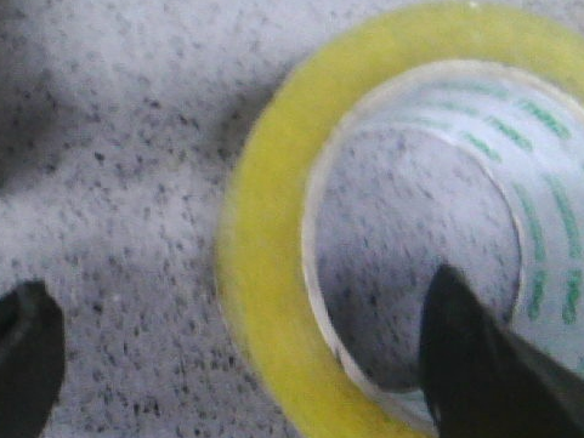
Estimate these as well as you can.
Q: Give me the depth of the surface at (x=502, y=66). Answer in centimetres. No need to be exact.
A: About 14 centimetres.
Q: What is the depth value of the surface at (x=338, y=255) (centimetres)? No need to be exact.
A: About 17 centimetres.
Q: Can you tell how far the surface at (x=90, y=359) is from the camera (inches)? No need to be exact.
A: About 6 inches.
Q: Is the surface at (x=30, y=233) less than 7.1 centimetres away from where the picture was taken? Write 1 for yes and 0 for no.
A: 0
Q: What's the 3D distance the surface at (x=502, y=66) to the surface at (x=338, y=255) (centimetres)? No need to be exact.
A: About 7 centimetres.
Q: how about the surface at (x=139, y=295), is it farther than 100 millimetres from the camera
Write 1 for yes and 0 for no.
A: 1
